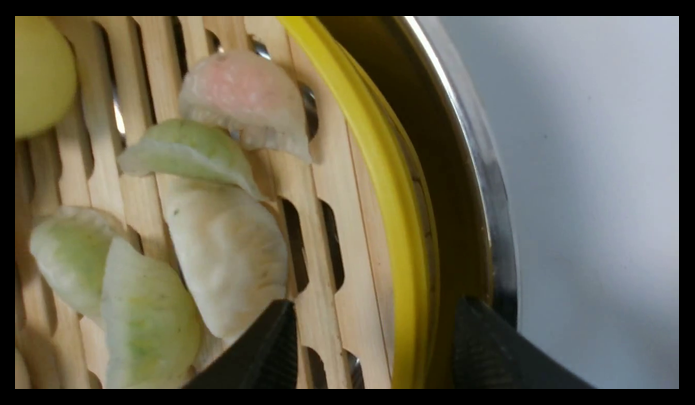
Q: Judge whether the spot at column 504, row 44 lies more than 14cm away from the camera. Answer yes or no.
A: Yes.
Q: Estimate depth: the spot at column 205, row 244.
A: 15.3cm.
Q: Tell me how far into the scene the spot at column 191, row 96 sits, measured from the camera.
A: 15.5cm.
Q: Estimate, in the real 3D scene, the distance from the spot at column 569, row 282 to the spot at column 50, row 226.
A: 20.6cm.
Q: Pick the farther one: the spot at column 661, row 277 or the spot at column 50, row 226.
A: The spot at column 661, row 277.
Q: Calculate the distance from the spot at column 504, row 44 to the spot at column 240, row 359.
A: 17.4cm.
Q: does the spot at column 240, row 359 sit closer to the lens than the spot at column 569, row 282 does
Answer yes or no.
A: Yes.
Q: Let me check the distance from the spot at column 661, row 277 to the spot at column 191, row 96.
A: 20.1cm.
